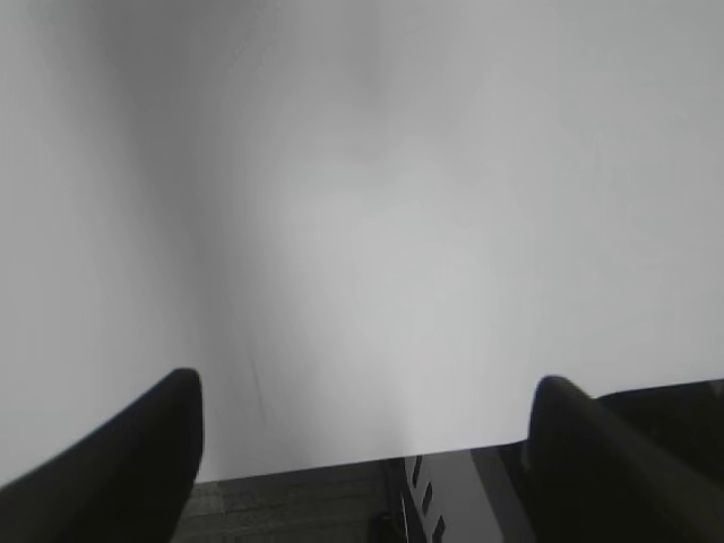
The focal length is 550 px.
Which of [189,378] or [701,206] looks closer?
[189,378]

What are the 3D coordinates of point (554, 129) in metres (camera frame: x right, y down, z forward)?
(0.089, -0.060, 0.263)

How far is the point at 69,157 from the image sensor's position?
0.937 feet

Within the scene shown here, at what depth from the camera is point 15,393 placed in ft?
1.06

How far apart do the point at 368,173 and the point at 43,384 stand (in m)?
0.22

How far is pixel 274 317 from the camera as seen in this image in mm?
303

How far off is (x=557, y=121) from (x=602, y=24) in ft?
0.15

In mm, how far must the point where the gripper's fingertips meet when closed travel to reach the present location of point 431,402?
195

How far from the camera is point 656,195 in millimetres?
265

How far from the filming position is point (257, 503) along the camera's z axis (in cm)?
114.3

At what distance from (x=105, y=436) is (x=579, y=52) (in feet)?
0.81

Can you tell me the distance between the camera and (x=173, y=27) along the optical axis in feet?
0.89

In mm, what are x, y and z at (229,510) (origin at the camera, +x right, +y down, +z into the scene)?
(-281, 524, 1151)

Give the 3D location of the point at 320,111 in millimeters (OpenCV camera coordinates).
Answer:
(-22, -72, 276)

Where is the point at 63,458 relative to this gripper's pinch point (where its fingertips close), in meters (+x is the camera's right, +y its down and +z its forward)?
(-0.047, -0.002, -0.037)

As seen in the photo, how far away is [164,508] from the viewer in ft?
0.32

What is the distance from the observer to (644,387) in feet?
0.95

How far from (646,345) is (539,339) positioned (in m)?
0.05

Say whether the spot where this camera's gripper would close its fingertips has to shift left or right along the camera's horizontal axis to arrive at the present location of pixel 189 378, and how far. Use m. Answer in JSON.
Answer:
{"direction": "left", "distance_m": 0.037}

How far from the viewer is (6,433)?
331 millimetres

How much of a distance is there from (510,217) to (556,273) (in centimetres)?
3.6

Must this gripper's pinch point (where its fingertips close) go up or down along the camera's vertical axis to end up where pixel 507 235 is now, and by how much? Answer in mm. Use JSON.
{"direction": "up", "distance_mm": 43}

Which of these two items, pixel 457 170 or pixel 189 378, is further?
pixel 457 170

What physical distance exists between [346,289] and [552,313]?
10.7 cm

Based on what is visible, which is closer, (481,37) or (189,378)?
(189,378)
